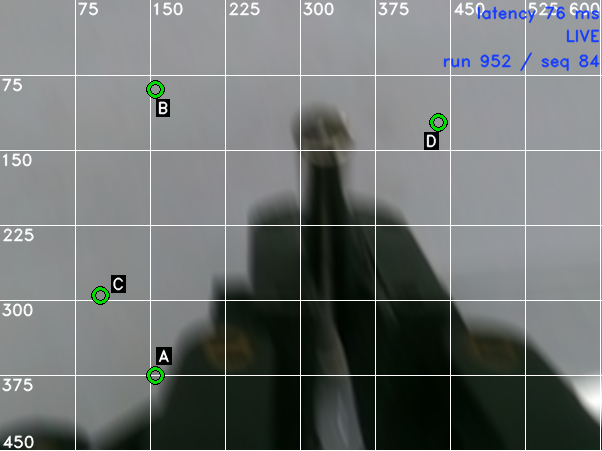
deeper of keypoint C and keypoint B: Keypoint B.
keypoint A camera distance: 0.123 m.
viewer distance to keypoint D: 0.154 m.
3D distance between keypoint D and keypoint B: 0.078 m.
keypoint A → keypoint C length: 0.024 m.
